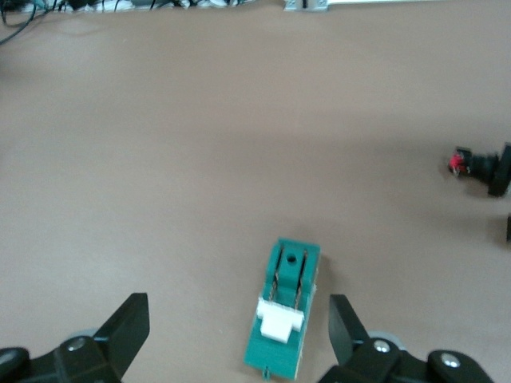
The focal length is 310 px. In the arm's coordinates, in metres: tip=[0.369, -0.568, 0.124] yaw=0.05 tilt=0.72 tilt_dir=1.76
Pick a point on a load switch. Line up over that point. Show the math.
Load switch: pixel (285, 314)
Spot straight below the gripper: (263, 347)
Gap right in the image ~ 0.020 m
Gap up in the image ~ 0.021 m
Image right, in the arm's axes = (cos(yaw), sin(yaw)) = (cos(0.05), sin(0.05)) = (0.999, 0.050)
Image up, in the arm's axes = (-sin(yaw), cos(yaw)) = (-0.050, 0.999)
Move = gap right * image right + gap up * image up = 0.020 * (0.999, 0.050) + 0.021 * (-0.050, 0.999) = (0.019, 0.022) m
New position = tip + move = (0.369, -0.568) + (0.019, 0.022) = (0.388, -0.546) m
Length of the move = sqrt(0.019**2 + 0.022**2) = 0.029 m
Lined up before moving (within 0.02 m)? 0.029 >= 0.02, so no
